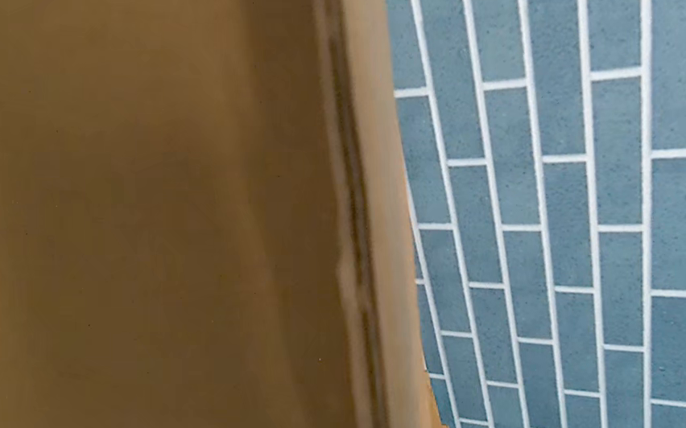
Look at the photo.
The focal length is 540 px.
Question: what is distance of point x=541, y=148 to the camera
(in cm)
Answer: 43.0 centimetres

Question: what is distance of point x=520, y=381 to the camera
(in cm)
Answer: 56.7 centimetres

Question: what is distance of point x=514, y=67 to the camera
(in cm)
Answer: 40.7 centimetres

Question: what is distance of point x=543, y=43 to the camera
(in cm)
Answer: 38.9 centimetres

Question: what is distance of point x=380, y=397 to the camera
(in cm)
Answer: 7.2 centimetres

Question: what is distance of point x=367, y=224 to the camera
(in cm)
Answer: 6.8 centimetres

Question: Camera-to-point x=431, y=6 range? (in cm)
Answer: 41.3 centimetres

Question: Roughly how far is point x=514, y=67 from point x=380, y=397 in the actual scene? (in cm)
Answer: 38.2 centimetres

